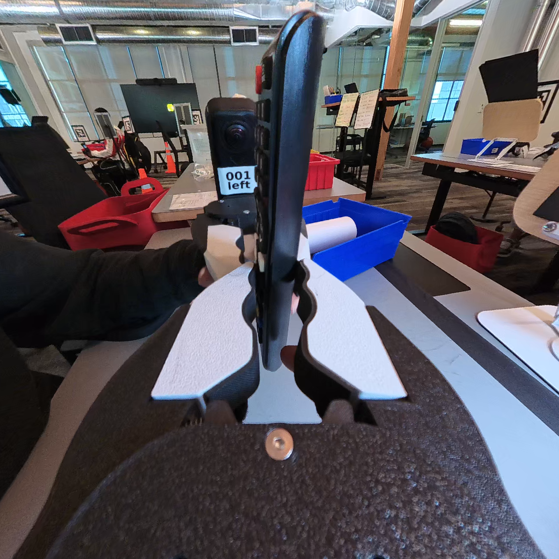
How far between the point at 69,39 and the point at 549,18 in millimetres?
8043

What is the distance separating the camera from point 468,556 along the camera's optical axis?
0.04 meters

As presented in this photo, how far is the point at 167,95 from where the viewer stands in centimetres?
485.5

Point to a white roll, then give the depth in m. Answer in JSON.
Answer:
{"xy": [334, 232], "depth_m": 0.562}

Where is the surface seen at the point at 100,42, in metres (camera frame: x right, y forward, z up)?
(-3.665, 4.805, 4.864)

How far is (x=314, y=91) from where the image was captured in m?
0.08

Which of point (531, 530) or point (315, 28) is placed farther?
point (531, 530)

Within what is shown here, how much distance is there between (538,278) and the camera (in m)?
1.56

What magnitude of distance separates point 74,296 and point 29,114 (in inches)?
301.93

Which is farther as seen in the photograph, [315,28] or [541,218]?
[541,218]

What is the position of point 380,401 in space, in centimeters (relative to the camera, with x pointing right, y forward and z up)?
(2.6, 6.1, -3.2)

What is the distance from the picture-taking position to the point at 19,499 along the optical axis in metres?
0.22

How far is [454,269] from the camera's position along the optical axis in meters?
0.52

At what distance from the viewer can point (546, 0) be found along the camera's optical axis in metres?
3.11

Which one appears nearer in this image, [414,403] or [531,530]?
[414,403]

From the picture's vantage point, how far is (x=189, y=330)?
0.08 m

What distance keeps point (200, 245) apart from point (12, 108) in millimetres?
7842

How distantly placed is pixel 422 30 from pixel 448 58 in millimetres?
823
